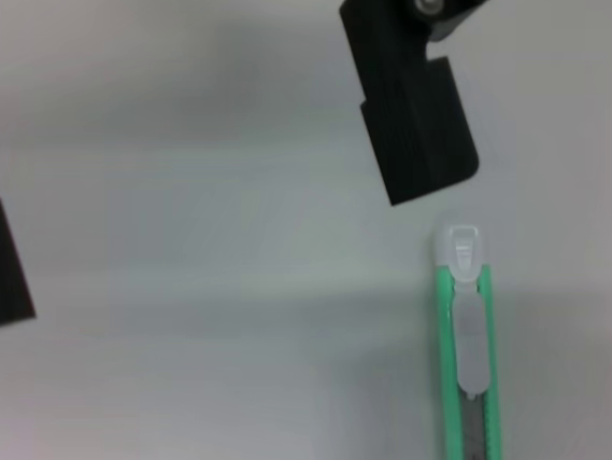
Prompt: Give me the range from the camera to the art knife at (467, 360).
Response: The distance from the camera to the art knife at (467, 360) is 7.5 in.

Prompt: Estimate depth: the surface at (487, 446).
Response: The distance between the lens and the surface at (487, 446) is 7.3 in.

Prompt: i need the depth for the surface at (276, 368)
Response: The z-distance from the camera to the surface at (276, 368) is 7.6 in.

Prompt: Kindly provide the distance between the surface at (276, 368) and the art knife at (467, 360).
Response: The real-world distance between the surface at (276, 368) and the art knife at (467, 360) is approximately 2.2 in.

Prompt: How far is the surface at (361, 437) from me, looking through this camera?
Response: The surface at (361, 437) is at a depth of 7.5 in.

